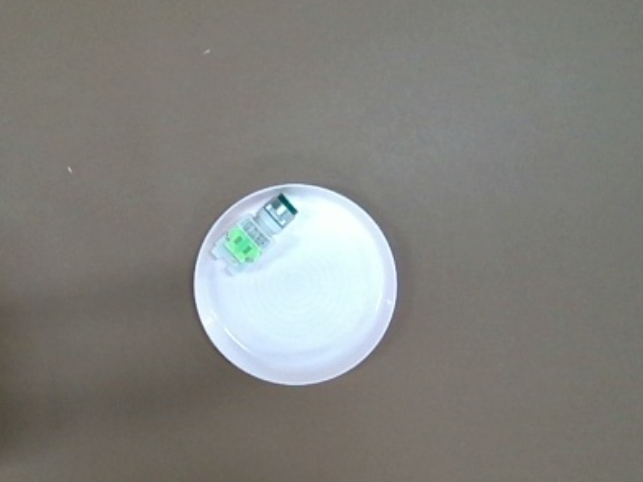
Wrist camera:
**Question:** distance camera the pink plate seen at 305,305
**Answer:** About 594 millimetres from the camera.

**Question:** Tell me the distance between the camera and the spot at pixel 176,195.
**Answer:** I'd say 588 millimetres.

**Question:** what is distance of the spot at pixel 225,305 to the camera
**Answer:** Approximately 592 millimetres.

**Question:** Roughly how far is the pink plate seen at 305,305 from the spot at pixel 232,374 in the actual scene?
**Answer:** I'd say 98 millimetres.

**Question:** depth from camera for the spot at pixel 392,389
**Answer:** It's about 602 millimetres away.

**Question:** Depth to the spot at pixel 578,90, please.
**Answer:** Its depth is about 585 millimetres.

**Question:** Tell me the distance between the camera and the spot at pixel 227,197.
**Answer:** Depth: 589 millimetres.

